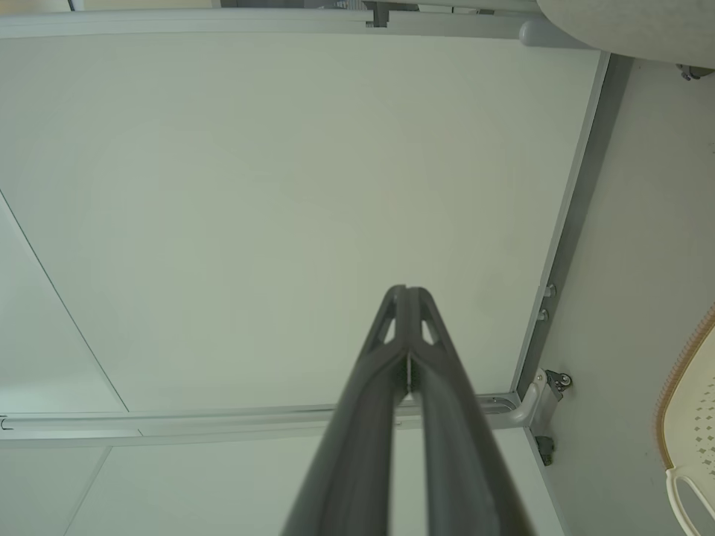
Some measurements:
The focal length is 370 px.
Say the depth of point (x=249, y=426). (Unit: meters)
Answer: 1.083
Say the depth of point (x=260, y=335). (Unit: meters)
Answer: 0.973
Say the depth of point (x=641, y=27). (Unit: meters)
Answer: 0.238
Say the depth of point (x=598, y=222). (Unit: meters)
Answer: 0.742
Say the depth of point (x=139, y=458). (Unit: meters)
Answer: 0.987
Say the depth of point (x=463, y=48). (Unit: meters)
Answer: 0.616
